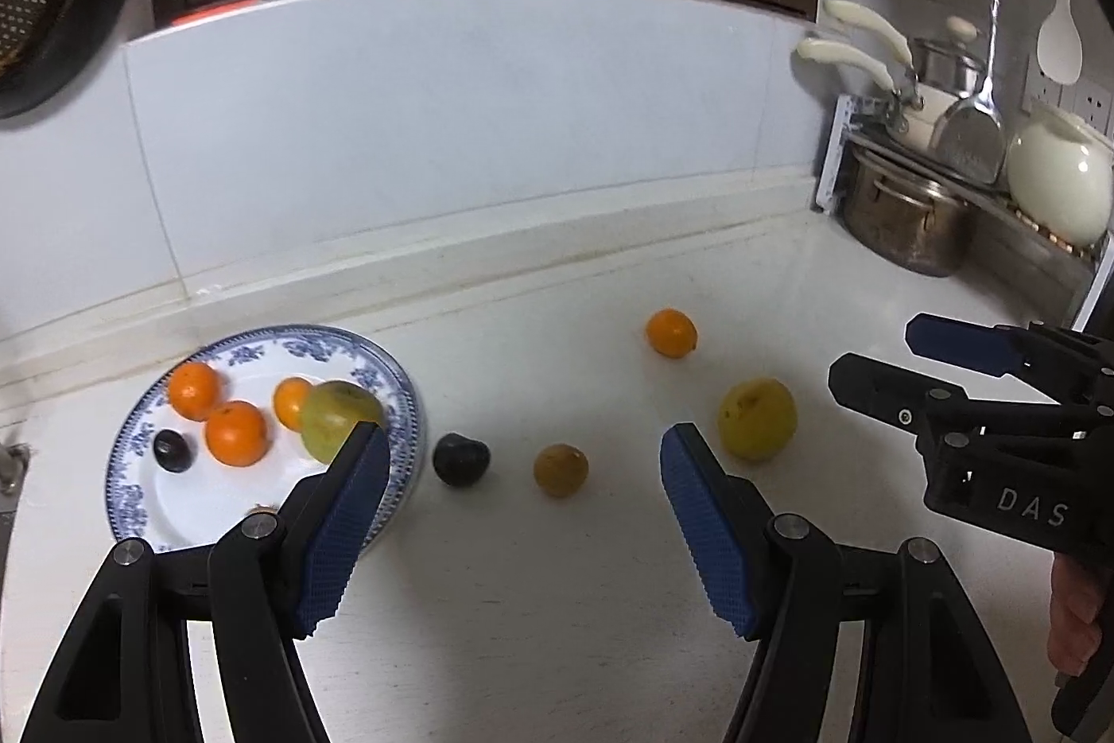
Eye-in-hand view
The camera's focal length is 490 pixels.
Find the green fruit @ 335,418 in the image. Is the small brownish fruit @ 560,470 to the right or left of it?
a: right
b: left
a: right

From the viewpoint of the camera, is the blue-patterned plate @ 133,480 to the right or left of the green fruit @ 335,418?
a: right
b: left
b: left

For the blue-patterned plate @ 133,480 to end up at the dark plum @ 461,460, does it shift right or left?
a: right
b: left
a: right

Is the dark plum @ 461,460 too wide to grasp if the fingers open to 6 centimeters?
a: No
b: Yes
a: No

